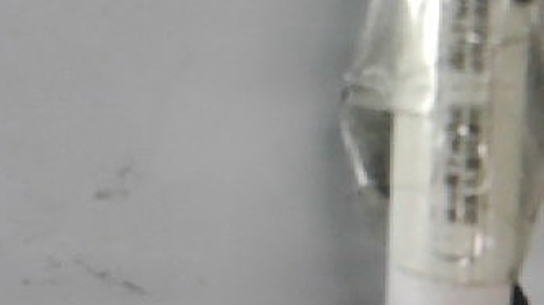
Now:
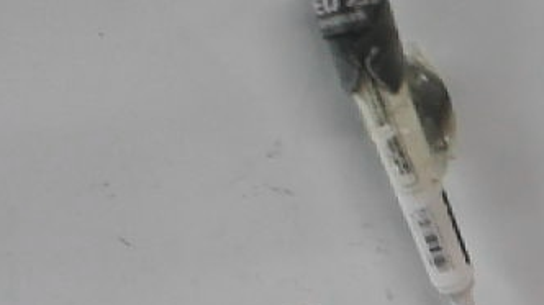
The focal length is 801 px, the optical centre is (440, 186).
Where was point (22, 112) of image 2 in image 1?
out of view
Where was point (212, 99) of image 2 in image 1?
out of view
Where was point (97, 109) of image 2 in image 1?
out of view
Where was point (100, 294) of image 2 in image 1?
out of view
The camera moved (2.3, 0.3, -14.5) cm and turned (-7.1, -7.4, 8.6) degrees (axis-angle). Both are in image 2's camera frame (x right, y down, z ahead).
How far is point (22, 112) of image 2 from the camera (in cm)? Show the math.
In image 1: out of view, so can't triangulate
Estimated depth ≈ 25.8 cm
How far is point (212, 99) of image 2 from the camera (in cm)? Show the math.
In image 1: out of view, so can't triangulate
Estimated depth ≈ 25.8 cm
